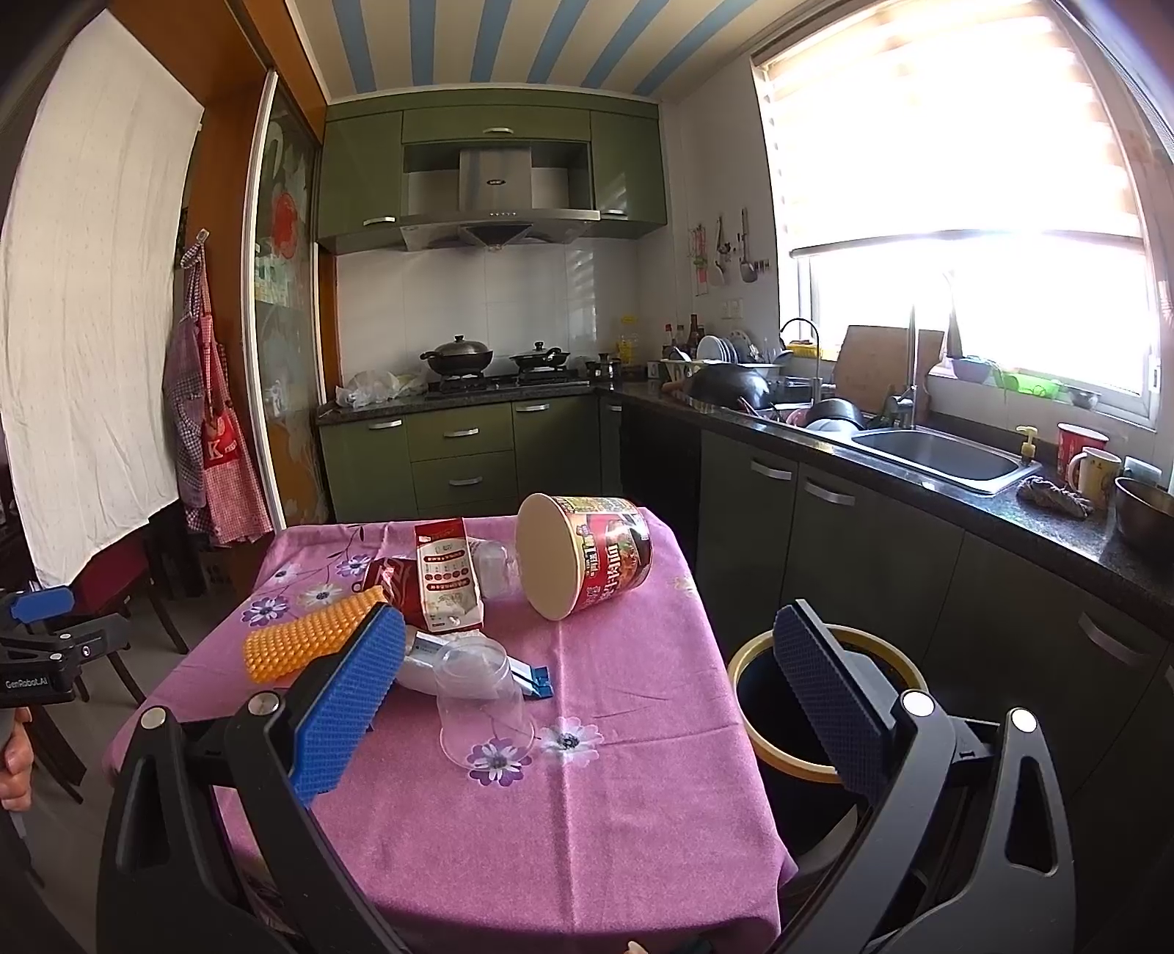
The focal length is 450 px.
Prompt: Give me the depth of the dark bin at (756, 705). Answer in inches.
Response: 18.0

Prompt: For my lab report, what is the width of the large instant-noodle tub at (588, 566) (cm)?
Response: 14.3

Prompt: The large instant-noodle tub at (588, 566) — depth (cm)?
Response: 41.3

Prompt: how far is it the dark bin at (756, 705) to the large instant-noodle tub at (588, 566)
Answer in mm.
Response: 275

